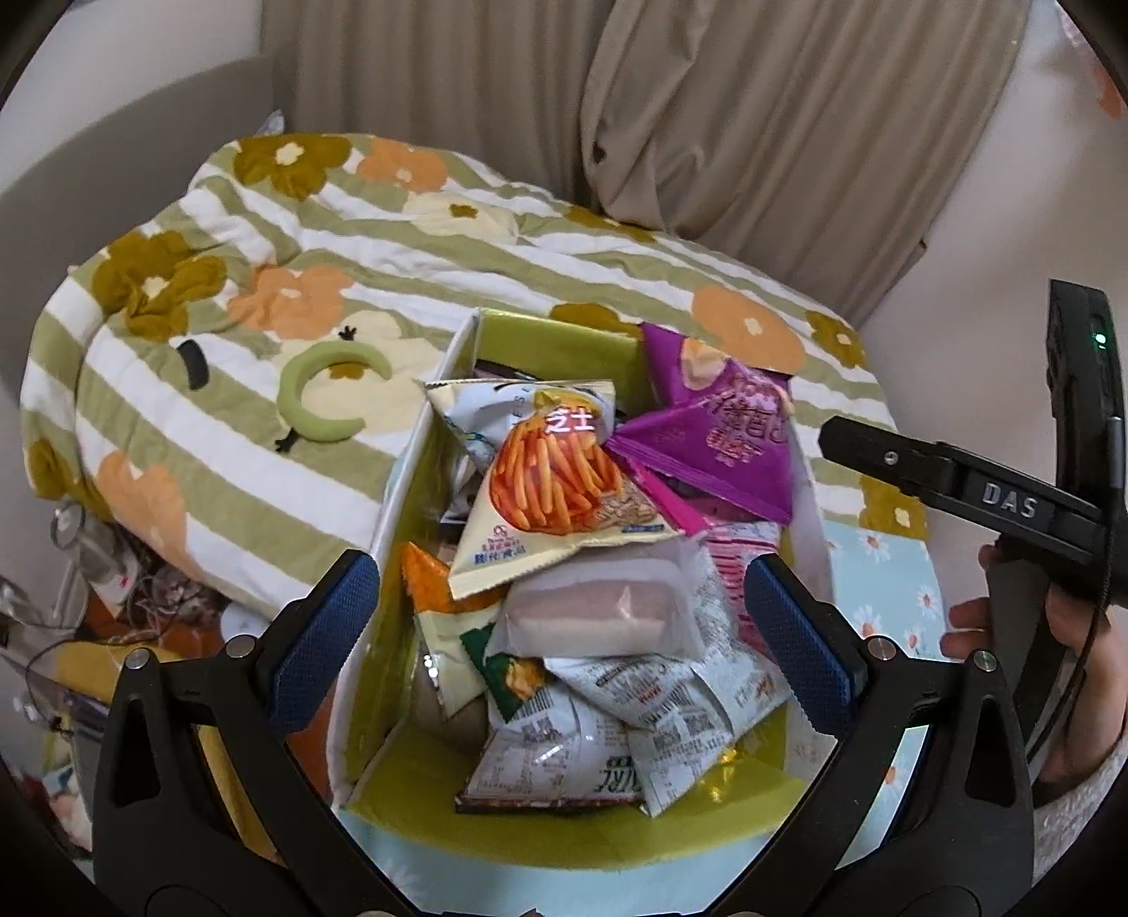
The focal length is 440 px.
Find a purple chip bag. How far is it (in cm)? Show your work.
Location: (718, 434)
Edge pixels: (692, 485), (740, 363)
Apparent span = √((740 - 692)² + (485 - 363)²) = 131 px
True span ≈ 8.0 cm
Distance = focal length × true span / apparent span = 440 × 8.0 / 131 = 26.9 cm
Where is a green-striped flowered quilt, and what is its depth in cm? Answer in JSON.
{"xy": [299, 240], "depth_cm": 73.0}
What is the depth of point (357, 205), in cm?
77.9
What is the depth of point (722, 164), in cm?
96.8
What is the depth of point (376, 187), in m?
0.814
